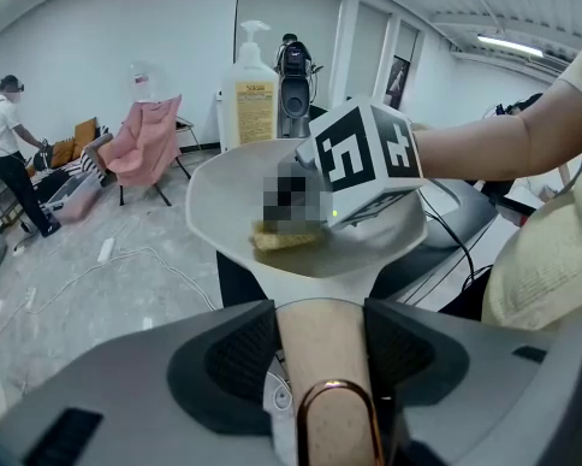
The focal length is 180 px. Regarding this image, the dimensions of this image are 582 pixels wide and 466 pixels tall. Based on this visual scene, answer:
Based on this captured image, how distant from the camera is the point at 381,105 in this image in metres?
0.10

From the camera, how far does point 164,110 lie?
1.41 m

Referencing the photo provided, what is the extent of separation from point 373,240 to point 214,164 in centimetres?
25.9

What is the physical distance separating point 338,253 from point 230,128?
28.9 cm

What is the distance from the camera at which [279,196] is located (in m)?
0.23

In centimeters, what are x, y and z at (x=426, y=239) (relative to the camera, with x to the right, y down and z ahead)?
(24.9, 1.7, 28.2)

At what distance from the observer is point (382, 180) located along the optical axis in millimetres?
94

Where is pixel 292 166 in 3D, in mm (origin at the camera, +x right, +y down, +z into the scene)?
(1, -77, 204)

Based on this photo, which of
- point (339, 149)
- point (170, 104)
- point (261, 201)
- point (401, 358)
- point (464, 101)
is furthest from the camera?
point (464, 101)

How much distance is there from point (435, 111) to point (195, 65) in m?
4.43

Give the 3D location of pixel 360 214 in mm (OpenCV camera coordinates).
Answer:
(55, -14, 136)

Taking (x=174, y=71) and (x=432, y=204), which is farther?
(x=174, y=71)

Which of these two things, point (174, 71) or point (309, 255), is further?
point (174, 71)

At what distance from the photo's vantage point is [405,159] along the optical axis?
4.17 inches

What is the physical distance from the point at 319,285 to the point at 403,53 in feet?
15.25

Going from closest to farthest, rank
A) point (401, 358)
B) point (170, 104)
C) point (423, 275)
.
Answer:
point (401, 358), point (423, 275), point (170, 104)

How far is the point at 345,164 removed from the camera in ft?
0.38

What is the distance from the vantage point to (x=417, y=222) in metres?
0.18

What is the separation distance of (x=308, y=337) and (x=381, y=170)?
100 millimetres

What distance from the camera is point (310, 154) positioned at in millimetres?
150

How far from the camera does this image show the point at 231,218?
0.27m

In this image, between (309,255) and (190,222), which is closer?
(190,222)

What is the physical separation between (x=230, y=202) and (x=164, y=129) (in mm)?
1763
